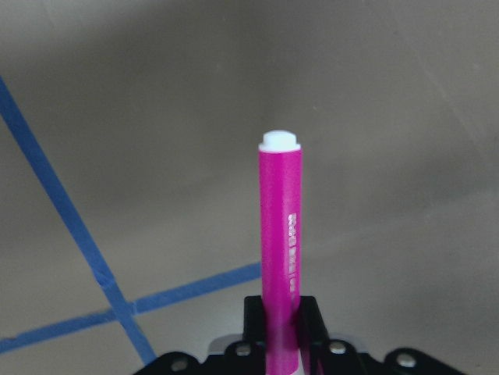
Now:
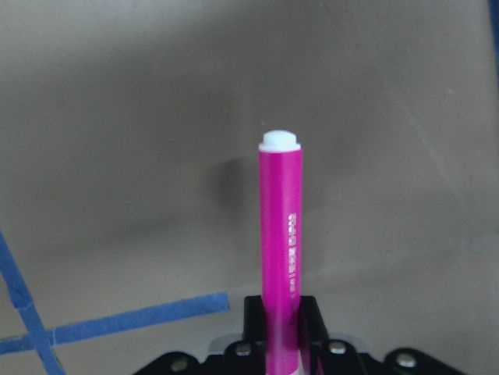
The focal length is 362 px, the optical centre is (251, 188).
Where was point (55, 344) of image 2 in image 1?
[137, 313]
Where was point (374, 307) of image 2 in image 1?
[414, 256]
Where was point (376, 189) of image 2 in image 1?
[414, 155]
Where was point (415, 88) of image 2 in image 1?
[446, 65]
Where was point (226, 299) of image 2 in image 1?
hidden
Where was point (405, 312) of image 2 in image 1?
[441, 258]
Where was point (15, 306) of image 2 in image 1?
[100, 285]
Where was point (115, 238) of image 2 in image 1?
[186, 217]
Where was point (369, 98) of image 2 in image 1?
[406, 76]
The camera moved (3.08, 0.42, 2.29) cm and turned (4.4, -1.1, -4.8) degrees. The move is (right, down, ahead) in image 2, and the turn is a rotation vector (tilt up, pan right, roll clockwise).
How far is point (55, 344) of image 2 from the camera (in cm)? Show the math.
Same point in image 1: (137, 313)
Lens distortion: small
With the camera's turn undone = (137, 313) rotated by (-4.4, 1.1, 4.8) degrees = (130, 334)
Shift in x = 130 - 55 = 75 px
Pixels from centre = 130 - 251 = -121 px
Depth = (focal length * move right - pixels from centre * move ahead) / shift = (362 * 3.08 - (-121) * 2.29) / 75 = (1114.96 - (-277.09)) / 75 = 1392.05 / 75 = 18.6 cm
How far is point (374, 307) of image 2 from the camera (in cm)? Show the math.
Same point in image 1: (414, 256)
Lens distortion: small
With the camera's turn undone = (414, 256) rotated by (-4.4, 1.1, 4.8) degrees = (418, 300)
Shift in x = 418 - 374 = 44 px
Pixels from centre = 418 - 251 = 167 px
Depth = (focal length * move right - pixels from centre * move ahead) / shift = (362 * 3.08 - 167 * 2.29) / 44 = (1114.96 - 382.43) / 44 = 732.53 / 44 = 16.6 cm
